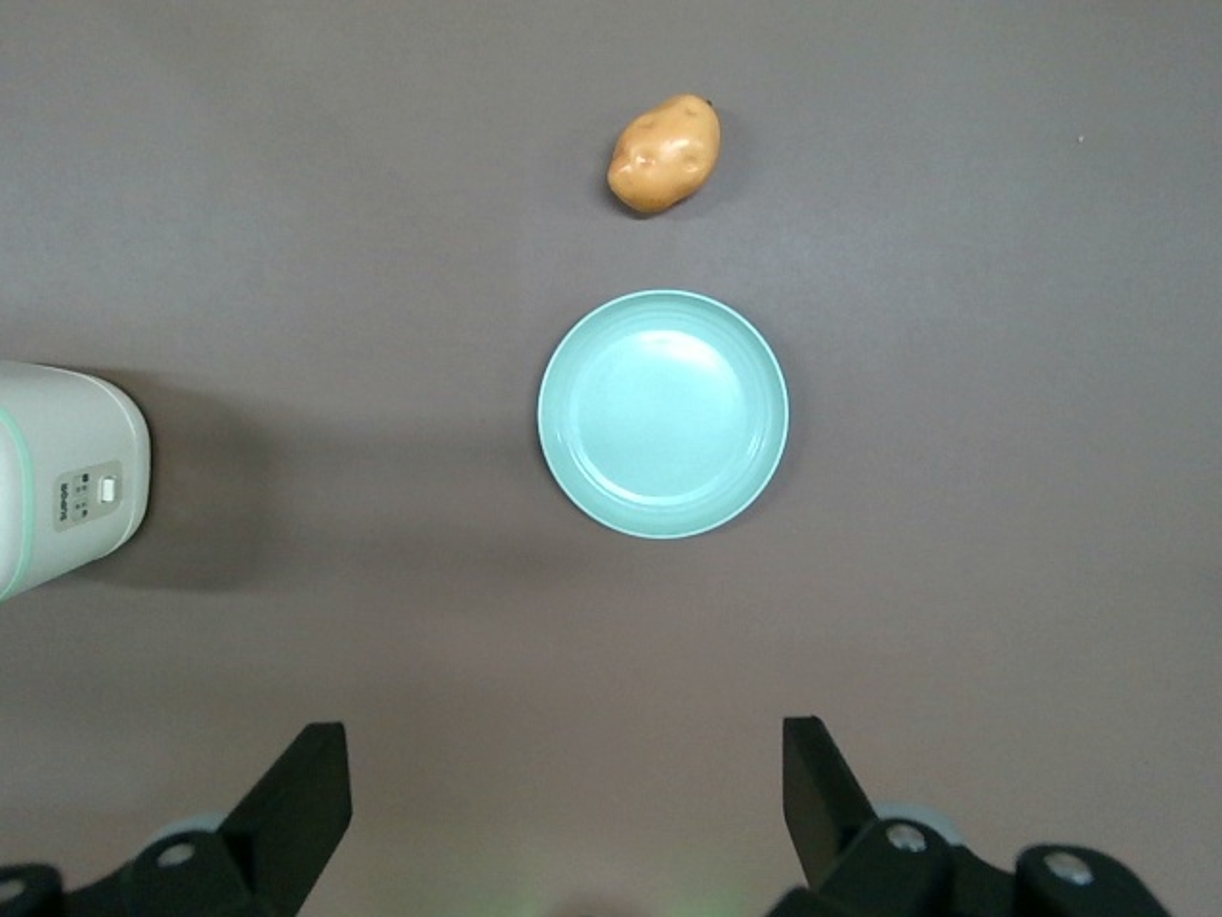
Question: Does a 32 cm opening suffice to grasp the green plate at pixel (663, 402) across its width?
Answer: Yes

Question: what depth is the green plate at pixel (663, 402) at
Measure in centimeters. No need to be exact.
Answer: That's 60 cm.

